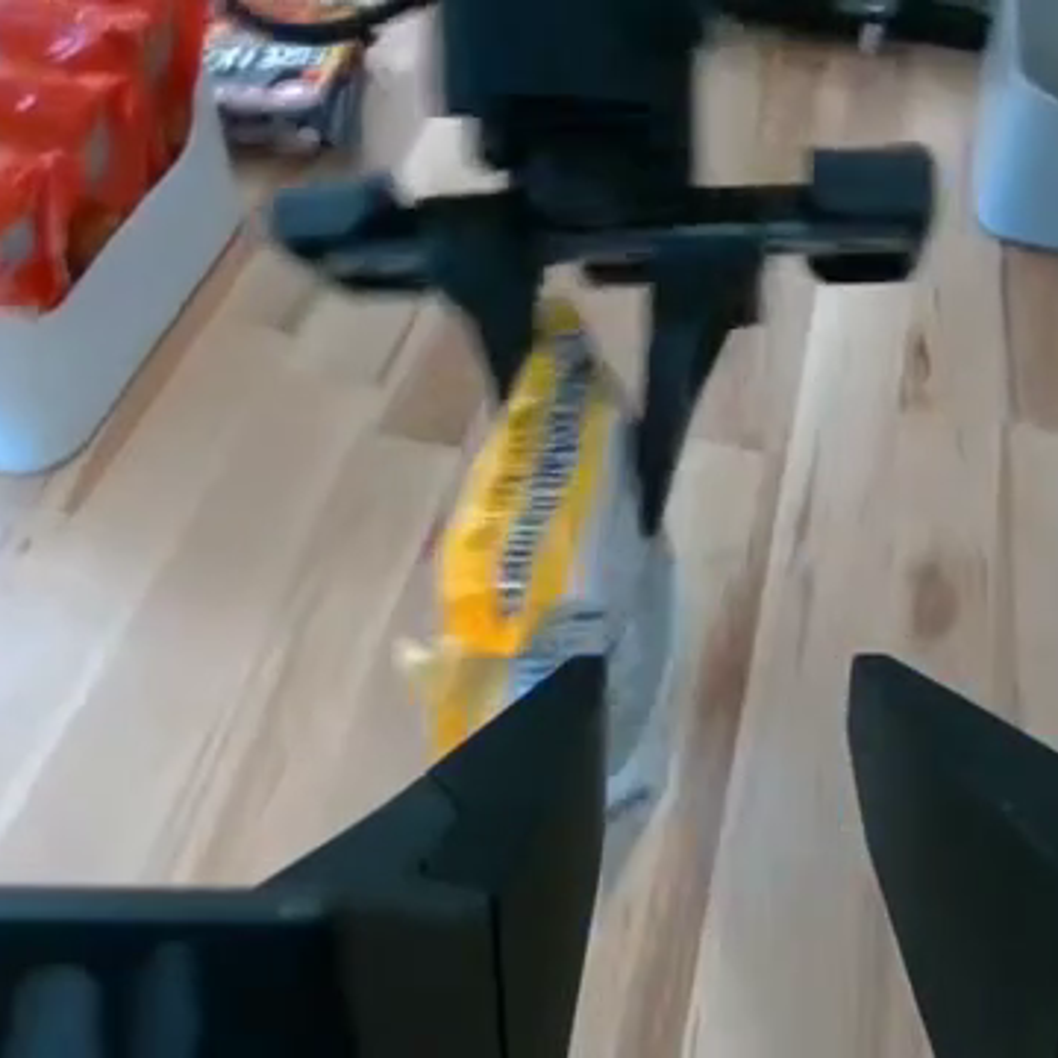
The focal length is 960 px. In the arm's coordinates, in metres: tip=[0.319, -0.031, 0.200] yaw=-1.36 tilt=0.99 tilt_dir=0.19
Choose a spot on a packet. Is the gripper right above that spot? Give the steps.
Packet: at (553, 571)
Where the gripper would land: (666, 1032)
Offset right in the picture ≈ -0.032 m
Offset up in the picture ≈ 0.079 m
Picture right, in the arm's axes = (cos(yaw), sin(yaw)) = (cos(-1.36), sin(-1.36)) = (0.209, -0.978)
Picture up, in the arm's axes = (-sin(yaw), cos(yaw)) = (0.978, 0.209)
Move = offset right × picture right + offset up × picture up = -0.032 × (0.209, -0.978) + 0.079 × (0.978, 0.209) = (0.071, 0.048) m
Goal = tip + move = (0.319, -0.031) + (0.071, 0.048) = (0.390, 0.017) m
Length of the move = √(0.071² + 0.048²) = 0.086 m
Lined up (within 0.02 m)? 0.086 ≥ 0.02, so no
